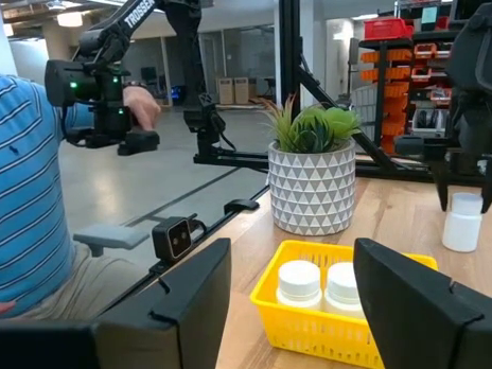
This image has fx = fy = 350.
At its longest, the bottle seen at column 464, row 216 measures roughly 2.9 in.
